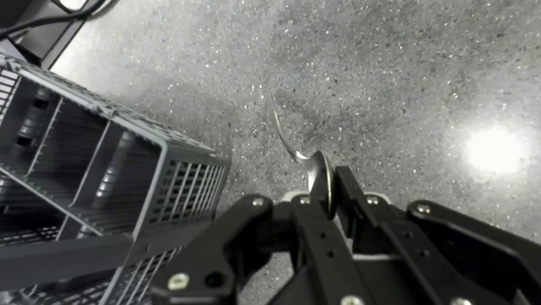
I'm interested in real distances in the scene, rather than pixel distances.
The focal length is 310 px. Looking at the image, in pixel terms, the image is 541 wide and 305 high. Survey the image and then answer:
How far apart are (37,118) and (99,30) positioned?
175 millimetres

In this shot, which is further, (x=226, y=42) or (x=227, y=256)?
(x=226, y=42)

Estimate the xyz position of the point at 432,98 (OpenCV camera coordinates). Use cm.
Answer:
(14.3, -4.8, 27.8)

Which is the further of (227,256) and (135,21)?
(135,21)

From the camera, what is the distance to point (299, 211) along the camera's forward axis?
0.117 m

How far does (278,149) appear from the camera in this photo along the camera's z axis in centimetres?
30.8

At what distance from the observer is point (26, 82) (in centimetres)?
25.9

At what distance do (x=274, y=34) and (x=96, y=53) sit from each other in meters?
0.231

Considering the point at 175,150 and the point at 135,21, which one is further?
the point at 135,21

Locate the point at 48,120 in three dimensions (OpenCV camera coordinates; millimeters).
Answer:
(-200, -29, 277)

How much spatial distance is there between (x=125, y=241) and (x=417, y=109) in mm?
258

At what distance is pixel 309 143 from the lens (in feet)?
0.987

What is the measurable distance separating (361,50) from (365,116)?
0.066 meters

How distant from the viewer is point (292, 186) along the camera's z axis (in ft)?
0.983

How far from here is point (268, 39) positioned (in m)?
0.328

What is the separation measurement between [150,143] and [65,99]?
0.232 feet

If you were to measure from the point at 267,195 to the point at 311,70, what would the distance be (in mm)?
131

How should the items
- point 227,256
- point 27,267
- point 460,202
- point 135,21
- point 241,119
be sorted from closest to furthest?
1. point 227,256
2. point 27,267
3. point 460,202
4. point 241,119
5. point 135,21

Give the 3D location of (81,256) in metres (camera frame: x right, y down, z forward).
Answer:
(-0.108, 0.059, 0.176)

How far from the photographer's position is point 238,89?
328 millimetres

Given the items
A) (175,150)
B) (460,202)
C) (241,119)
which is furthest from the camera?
(241,119)

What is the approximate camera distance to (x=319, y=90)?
30.5 cm

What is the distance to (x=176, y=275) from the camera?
8.6 centimetres
